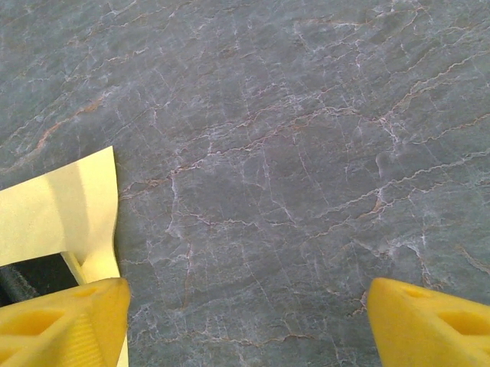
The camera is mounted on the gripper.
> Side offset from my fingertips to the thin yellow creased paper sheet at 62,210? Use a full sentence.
The left/right gap between the gripper fingers and the thin yellow creased paper sheet at 62,210 measures 0.153m left.
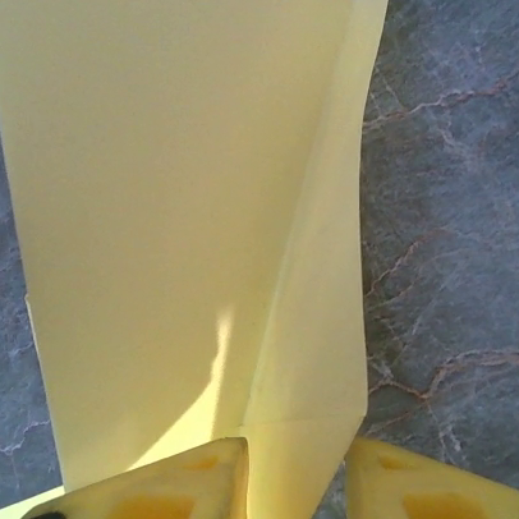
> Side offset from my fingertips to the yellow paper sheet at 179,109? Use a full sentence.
The left/right gap between the gripper fingers and the yellow paper sheet at 179,109 measures 0.033m left.
